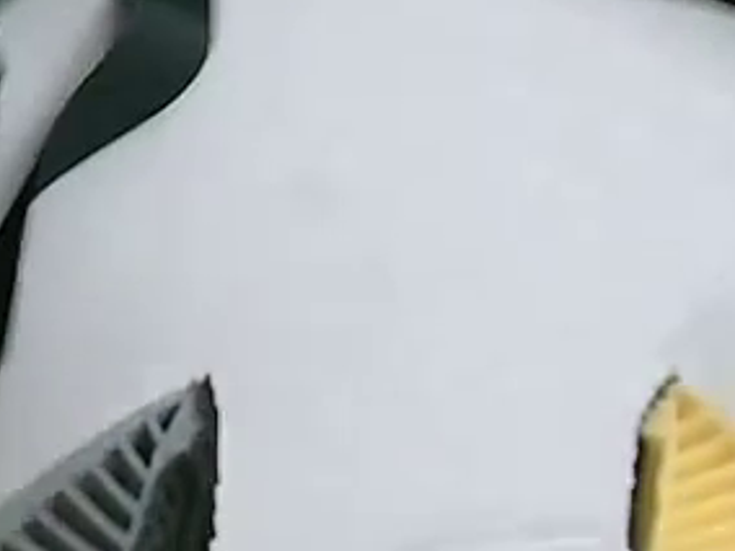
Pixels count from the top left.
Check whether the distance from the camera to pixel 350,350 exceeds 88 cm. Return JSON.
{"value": false}

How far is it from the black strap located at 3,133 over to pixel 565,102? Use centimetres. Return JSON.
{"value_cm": 20.4}

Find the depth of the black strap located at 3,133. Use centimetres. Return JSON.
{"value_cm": 40.8}

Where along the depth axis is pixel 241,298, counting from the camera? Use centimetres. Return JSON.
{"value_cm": 37.1}

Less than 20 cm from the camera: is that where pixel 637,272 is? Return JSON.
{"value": false}

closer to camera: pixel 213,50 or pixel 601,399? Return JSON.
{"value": "pixel 601,399"}

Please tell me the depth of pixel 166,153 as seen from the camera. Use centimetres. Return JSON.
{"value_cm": 40.7}

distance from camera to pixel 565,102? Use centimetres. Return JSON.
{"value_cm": 42.9}

